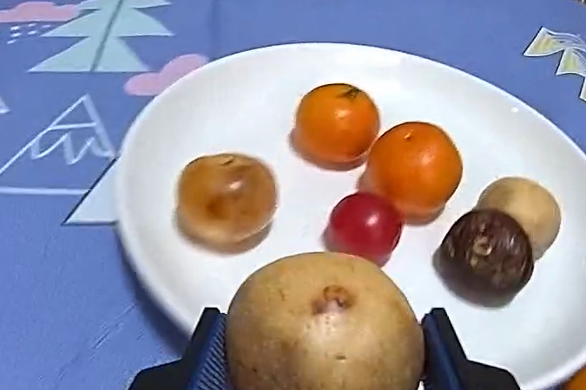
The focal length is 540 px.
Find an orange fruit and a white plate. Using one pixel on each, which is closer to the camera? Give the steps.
Orange fruit: at (415, 162), depth ≈ 25.0 cm
White plate: at (236, 103), depth ≈ 30.8 cm
Depths: 25.0 < 30.8
Closer to the camera: orange fruit
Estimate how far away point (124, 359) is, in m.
0.198
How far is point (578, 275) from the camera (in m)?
0.245
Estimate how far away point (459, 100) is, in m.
0.339
